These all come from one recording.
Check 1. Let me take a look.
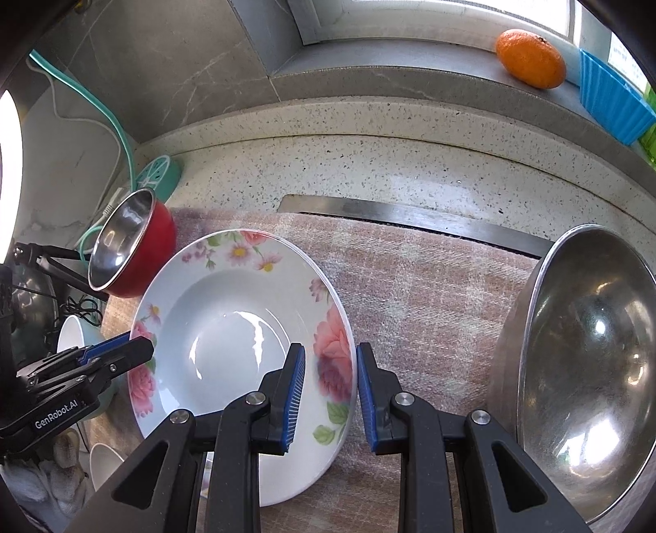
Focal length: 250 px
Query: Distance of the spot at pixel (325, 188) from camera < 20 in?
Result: Yep.
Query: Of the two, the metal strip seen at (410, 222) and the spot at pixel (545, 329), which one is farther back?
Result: The metal strip seen at (410, 222).
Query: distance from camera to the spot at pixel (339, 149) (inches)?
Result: 9.8 in.
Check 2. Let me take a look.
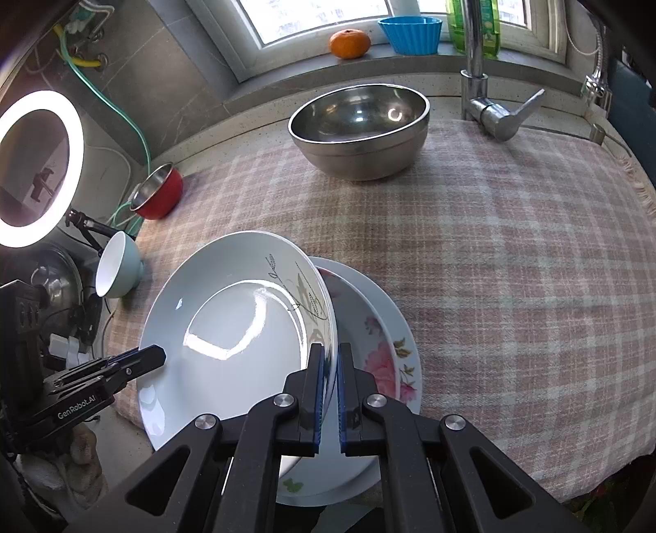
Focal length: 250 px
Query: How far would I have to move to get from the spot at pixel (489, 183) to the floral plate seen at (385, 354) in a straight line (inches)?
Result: 8.2 in.
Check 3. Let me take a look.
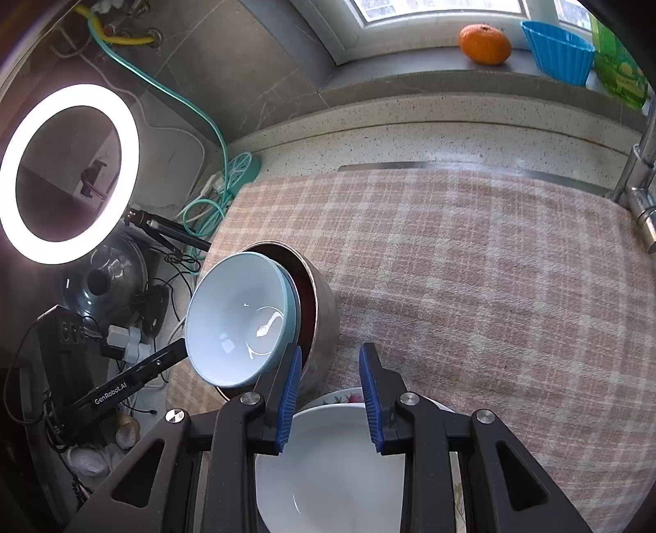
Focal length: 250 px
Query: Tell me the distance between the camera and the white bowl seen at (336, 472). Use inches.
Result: 6.9 in.
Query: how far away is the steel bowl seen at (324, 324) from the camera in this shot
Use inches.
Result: 6.8 in.
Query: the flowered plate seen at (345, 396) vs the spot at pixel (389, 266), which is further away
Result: The spot at pixel (389, 266).
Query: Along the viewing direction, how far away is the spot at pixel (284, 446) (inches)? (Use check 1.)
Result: 2.6 in.
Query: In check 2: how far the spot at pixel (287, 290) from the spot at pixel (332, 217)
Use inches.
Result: 4.5 in.
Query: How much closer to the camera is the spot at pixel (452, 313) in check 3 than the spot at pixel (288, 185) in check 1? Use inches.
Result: 2.3 in.
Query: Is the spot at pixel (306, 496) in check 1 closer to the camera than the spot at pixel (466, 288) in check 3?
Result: Yep.
